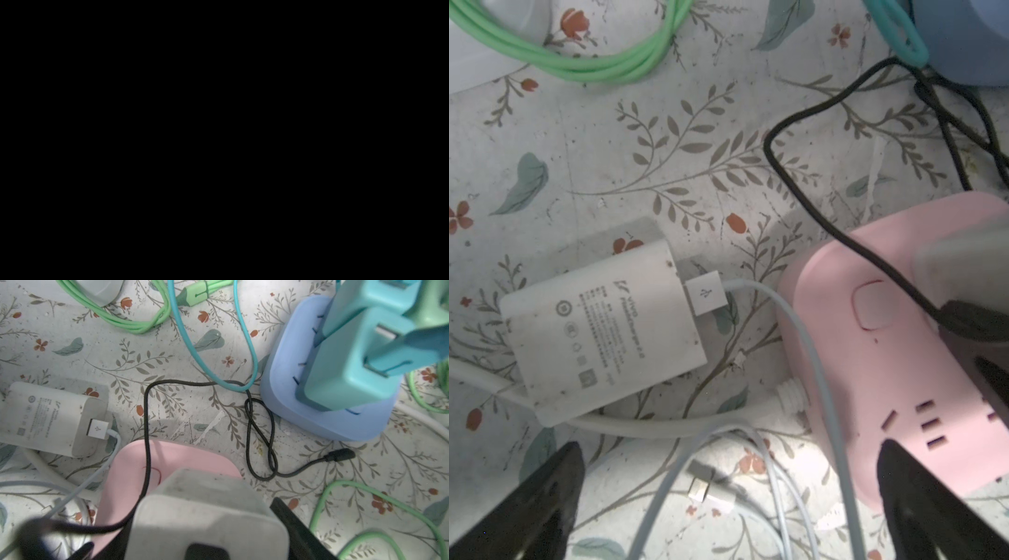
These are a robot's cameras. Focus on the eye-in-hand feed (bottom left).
- The blue power strip located at (316,415): offset from the fingertips, in the hand frame?
- 3.0 inches right, 1.4 inches up and 1.7 inches forward.
- The pink power strip located at (128,474): offset from the fingertips, in the hand frame?
- 2.3 inches left, 0.3 inches up and 0.7 inches forward.
